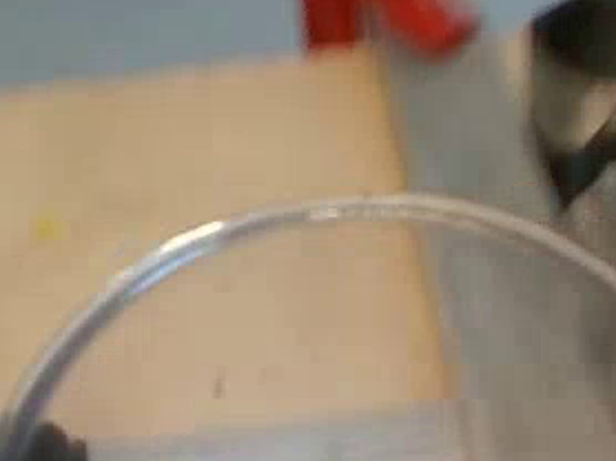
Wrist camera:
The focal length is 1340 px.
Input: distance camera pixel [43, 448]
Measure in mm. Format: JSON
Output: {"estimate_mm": 110}
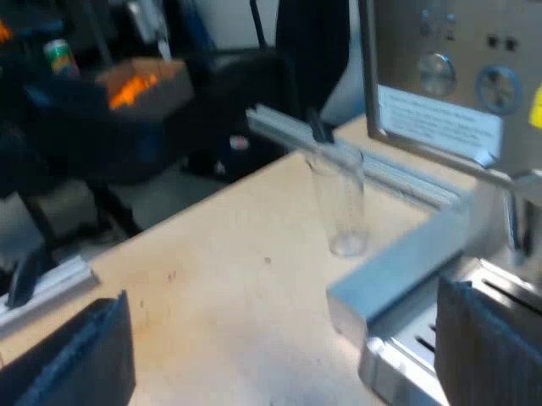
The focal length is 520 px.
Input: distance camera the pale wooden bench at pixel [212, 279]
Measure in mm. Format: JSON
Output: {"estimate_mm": 557}
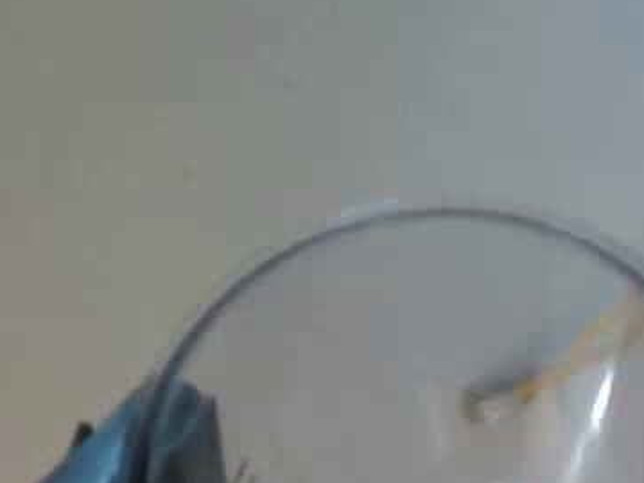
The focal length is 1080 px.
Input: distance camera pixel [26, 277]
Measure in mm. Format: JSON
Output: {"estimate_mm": 888}
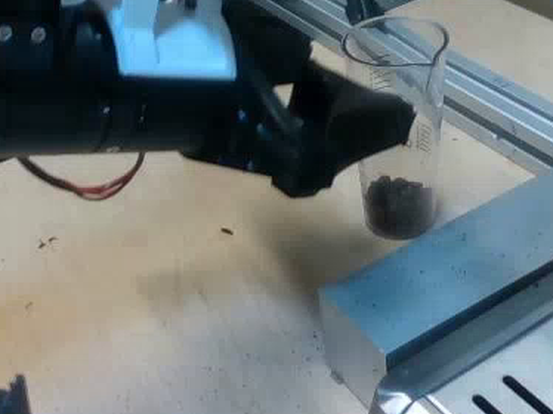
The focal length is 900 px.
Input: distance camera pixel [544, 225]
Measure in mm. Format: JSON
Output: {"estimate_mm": 418}
